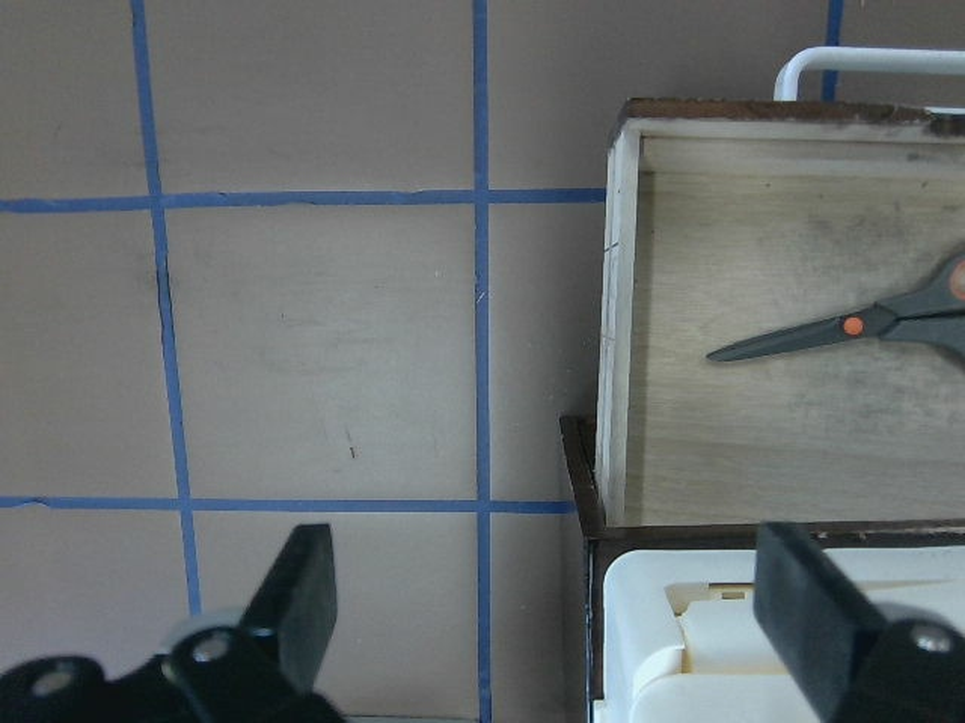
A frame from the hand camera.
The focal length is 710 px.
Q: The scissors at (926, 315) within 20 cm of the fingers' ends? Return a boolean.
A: False
